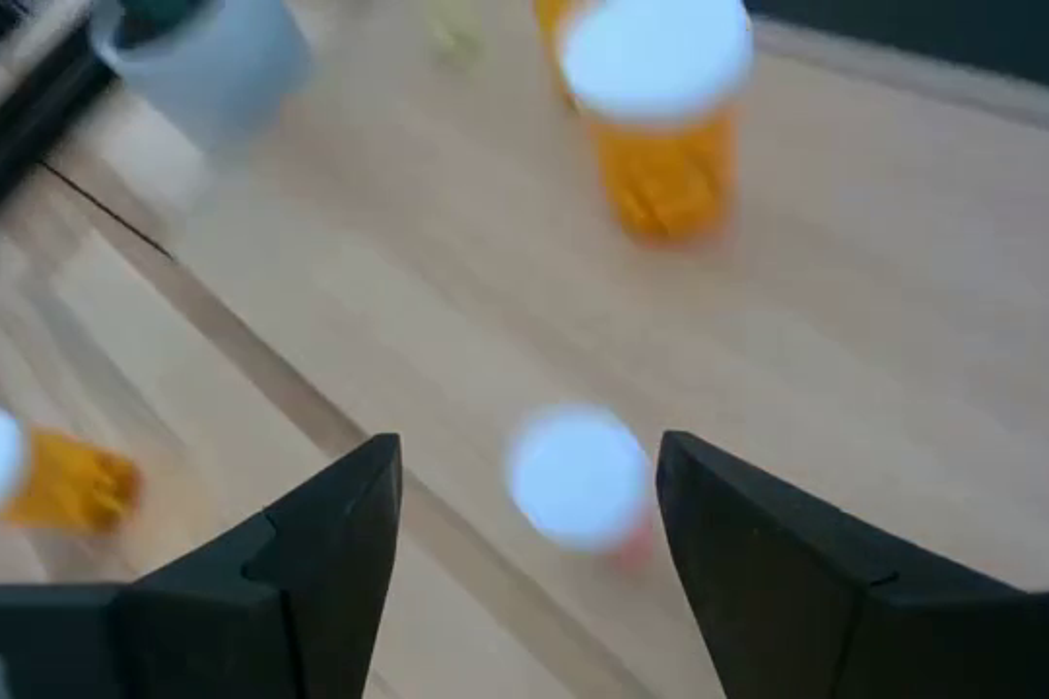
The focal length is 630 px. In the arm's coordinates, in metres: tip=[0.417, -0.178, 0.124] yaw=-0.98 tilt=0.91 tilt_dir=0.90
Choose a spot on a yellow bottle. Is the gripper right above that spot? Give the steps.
Yellow bottle: pixel (653, 55)
Going straight down, the gripper lands at: (566, 490)
Offset right in the picture: about 0.032 m
Offset up in the picture: about 0.100 m
Picture right, in the arm's axes = (cos(yaw), sin(yaw)) = (cos(-0.98), sin(-0.98)) = (0.557, -0.830)
Picture up, in the arm's axes = (-sin(yaw), cos(yaw)) = (0.830, 0.557)
Move = offset right * picture right + offset up * picture up = 0.032 * (0.557, -0.830) + 0.100 * (0.830, 0.557) = (0.101, 0.029) m
Target = tip + move = (0.417, -0.178) + (0.101, 0.029) = (0.518, -0.149) m
Distance to move = sqrt(0.101^2 + 0.029^2) = 0.105 m
Lined up (within 0.02 m)? 0.105 >= 0.02, so no
